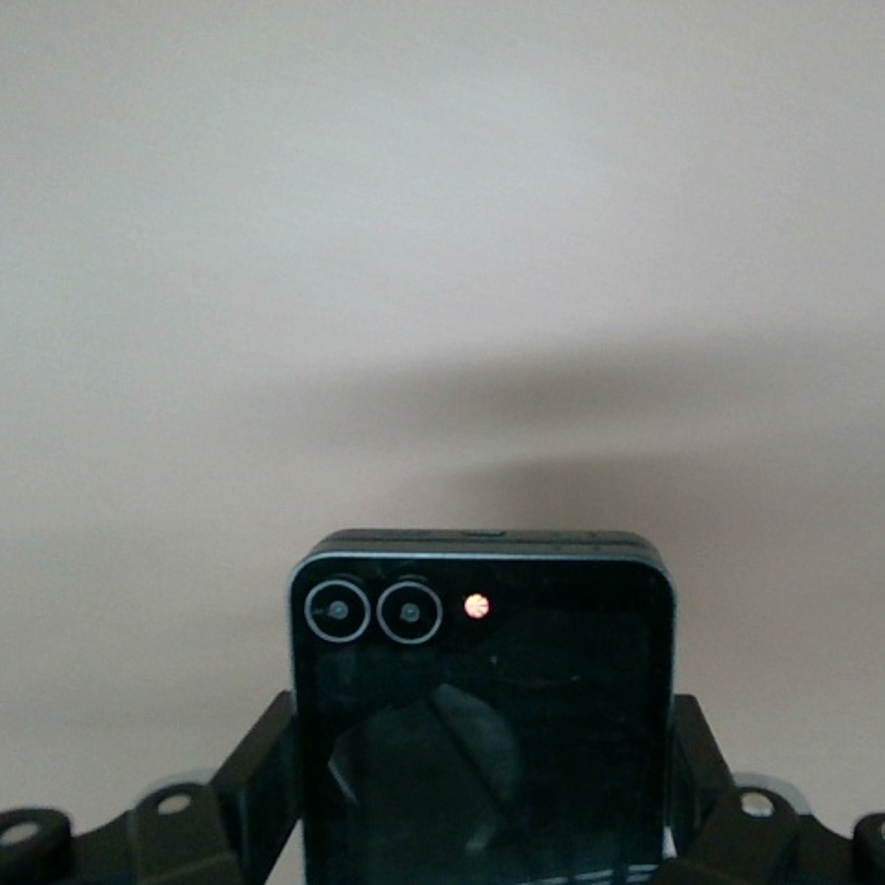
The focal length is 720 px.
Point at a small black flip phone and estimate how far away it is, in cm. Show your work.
Location: (485, 672)
Edges: (297, 707), (672, 707)
Size in the image = 672 - 297 = 375 px
Real size ≈ 7.3 cm
Depth = focal length * real size / size in the image = 720 * 7.3 / 375 = 14.0 cm
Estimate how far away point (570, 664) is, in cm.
13.6
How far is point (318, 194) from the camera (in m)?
0.268
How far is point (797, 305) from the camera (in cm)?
28.6
